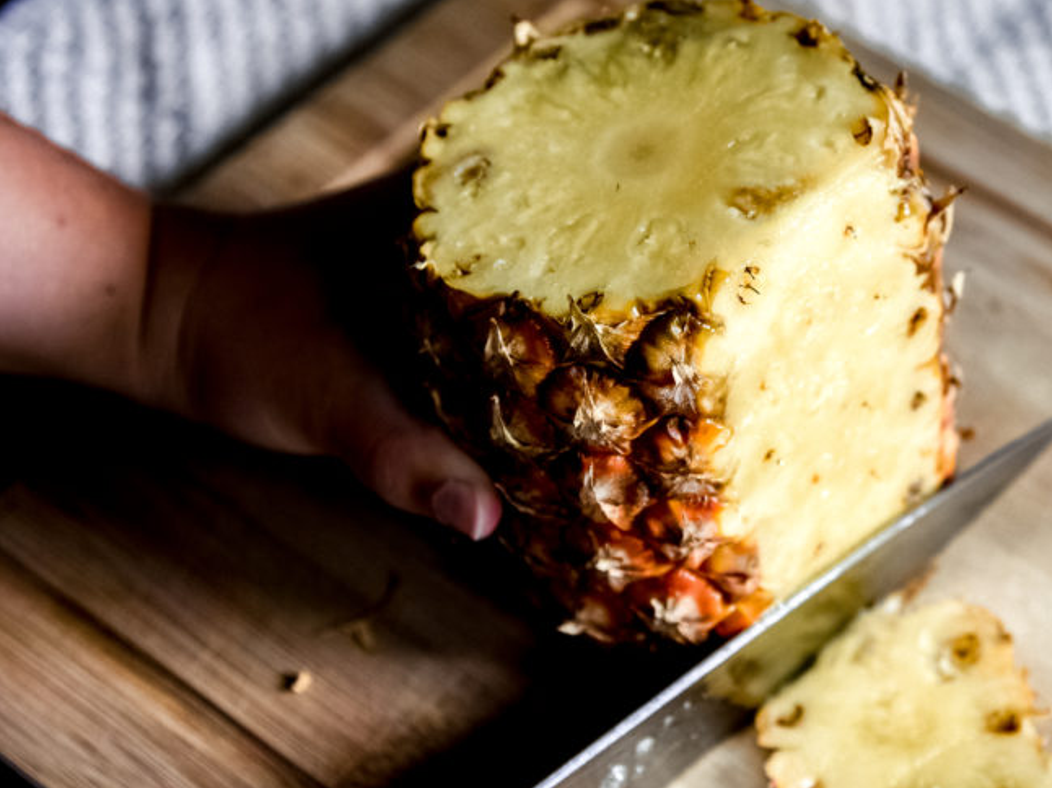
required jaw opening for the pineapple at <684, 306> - 4.5 inches
